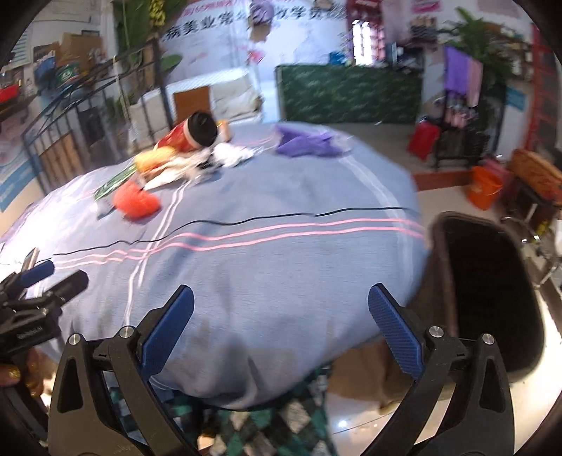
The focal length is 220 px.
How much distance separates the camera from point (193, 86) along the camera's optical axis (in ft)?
5.179

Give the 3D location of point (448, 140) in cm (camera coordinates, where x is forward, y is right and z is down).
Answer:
(122.0, 128.9, -67.6)

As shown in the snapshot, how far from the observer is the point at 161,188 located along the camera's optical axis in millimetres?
338

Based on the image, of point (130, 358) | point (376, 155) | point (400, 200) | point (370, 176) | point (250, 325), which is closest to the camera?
point (130, 358)

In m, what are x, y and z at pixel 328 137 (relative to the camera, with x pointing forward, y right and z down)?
(0.379, 0.087, -0.171)

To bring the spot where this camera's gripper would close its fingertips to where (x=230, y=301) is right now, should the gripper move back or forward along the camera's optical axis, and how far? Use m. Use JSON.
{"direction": "forward", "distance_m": 0.026}

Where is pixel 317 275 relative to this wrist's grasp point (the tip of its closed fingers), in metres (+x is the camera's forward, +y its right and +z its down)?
(0.039, 0.027, 0.002)

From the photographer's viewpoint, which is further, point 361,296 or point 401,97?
point 401,97

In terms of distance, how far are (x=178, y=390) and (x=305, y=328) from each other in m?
0.121

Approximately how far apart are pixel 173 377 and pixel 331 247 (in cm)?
17.6

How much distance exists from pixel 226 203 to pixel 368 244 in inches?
6.74

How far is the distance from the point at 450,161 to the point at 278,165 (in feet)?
5.750

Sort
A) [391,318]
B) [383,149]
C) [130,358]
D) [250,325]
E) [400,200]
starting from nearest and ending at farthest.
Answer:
1. [130,358]
2. [391,318]
3. [250,325]
4. [400,200]
5. [383,149]

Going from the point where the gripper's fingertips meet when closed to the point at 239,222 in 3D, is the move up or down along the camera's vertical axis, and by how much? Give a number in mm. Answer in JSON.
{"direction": "up", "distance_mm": 41}

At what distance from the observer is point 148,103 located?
149.2 centimetres

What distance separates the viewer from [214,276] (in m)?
0.172

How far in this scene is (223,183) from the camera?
309mm

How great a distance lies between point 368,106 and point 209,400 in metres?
2.815

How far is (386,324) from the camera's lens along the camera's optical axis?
86mm

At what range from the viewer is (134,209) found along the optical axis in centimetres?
25.2

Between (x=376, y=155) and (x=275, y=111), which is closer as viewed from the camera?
(x=376, y=155)

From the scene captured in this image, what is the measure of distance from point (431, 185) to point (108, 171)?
1837 mm

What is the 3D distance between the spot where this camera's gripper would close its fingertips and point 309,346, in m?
0.051

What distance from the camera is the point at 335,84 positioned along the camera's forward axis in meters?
1.994

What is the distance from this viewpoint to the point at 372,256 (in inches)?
7.02

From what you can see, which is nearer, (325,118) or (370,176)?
(370,176)

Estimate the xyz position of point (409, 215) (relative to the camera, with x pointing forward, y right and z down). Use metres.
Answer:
(0.210, 0.140, -0.013)
